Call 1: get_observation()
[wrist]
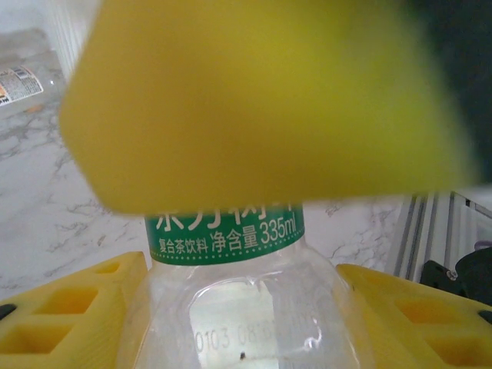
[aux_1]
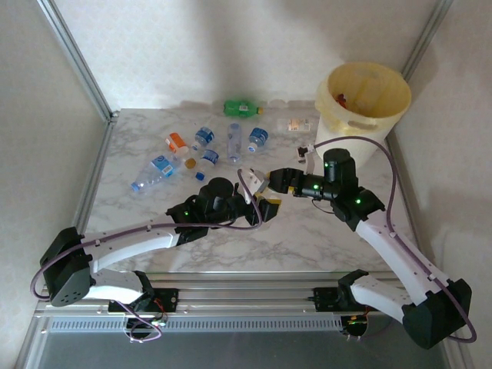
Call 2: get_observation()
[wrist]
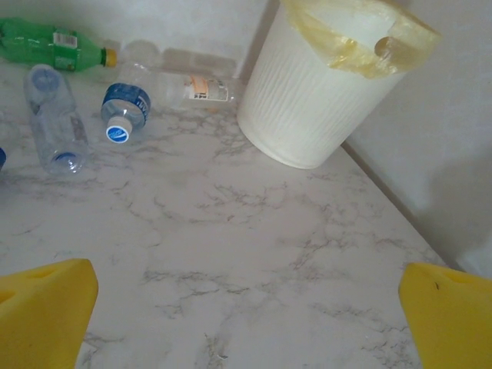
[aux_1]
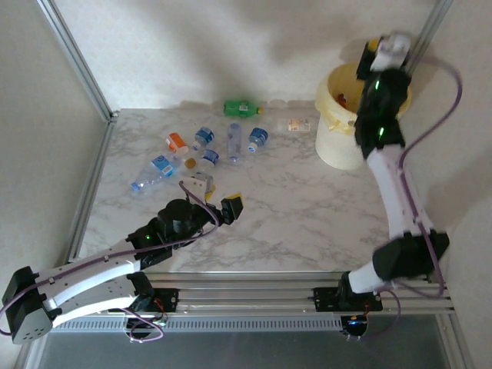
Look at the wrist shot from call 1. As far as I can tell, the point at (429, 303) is 6.2 centimeters from the camera.
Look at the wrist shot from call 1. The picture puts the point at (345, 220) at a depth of 46.1 centimeters.
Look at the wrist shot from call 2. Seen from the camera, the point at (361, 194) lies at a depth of 63.7 centimeters.
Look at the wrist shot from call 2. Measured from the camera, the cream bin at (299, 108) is 49.8 centimeters away.
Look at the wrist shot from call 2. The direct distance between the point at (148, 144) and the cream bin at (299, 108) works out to 25.1 centimeters.
